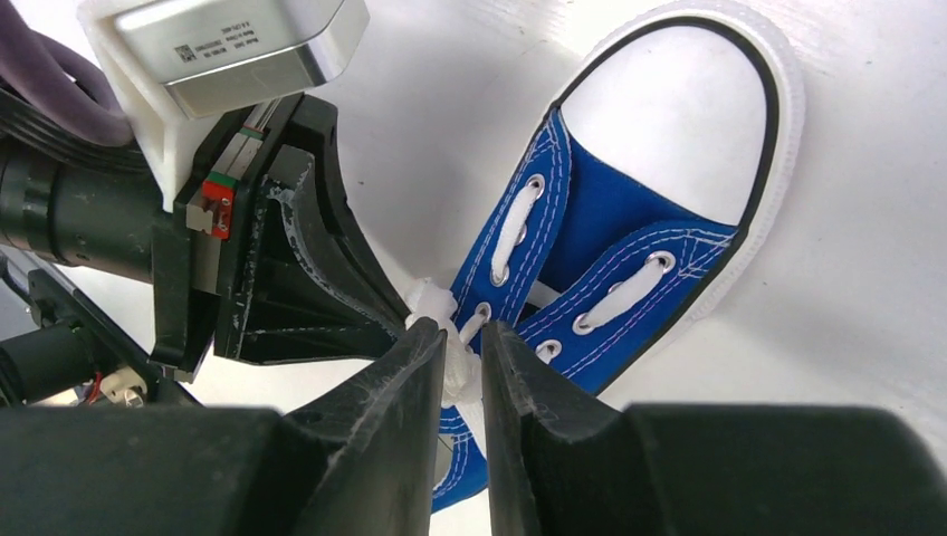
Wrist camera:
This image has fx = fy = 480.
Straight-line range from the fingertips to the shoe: 6.3 cm.
